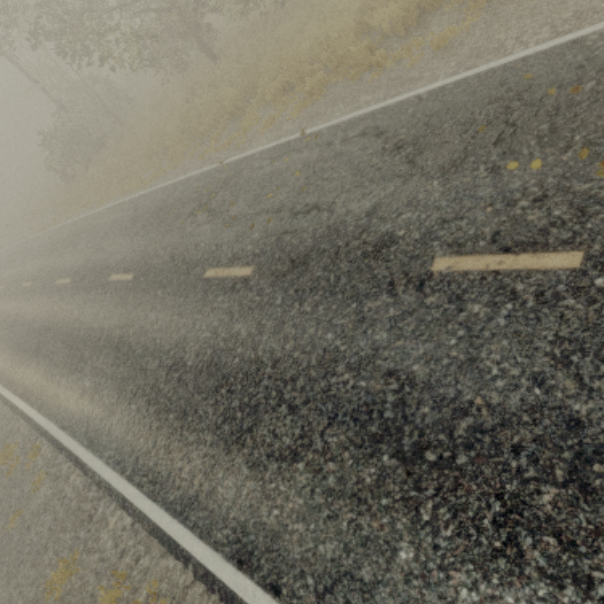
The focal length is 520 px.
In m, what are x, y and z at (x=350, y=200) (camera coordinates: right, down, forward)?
(0.70, -1.49, 7.47)

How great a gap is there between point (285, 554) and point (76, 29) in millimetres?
20306

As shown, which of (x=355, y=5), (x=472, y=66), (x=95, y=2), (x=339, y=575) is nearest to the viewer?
(x=339, y=575)

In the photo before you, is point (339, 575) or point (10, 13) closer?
point (339, 575)

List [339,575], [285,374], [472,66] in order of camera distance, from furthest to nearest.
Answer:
[472,66] > [285,374] > [339,575]

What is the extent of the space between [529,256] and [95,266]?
12.9 metres

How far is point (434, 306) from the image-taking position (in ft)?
17.0

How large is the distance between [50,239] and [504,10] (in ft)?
69.0

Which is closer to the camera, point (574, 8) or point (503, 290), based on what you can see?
point (503, 290)

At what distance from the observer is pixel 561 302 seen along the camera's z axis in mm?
4268

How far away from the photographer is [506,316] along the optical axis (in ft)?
14.9

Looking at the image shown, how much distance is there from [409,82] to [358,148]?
1777mm

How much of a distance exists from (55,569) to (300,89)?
33.8 ft

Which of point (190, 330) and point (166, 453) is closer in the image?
point (166, 453)

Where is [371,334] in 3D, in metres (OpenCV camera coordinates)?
(0.74, 0.34, 5.56)

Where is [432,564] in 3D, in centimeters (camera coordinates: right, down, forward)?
(95, 191, 384)

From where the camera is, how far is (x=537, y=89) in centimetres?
617

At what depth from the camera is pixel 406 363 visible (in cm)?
501

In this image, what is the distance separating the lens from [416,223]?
20.1 ft

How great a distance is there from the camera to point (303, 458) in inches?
207

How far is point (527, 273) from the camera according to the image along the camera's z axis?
15.3 feet

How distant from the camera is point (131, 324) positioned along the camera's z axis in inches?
409
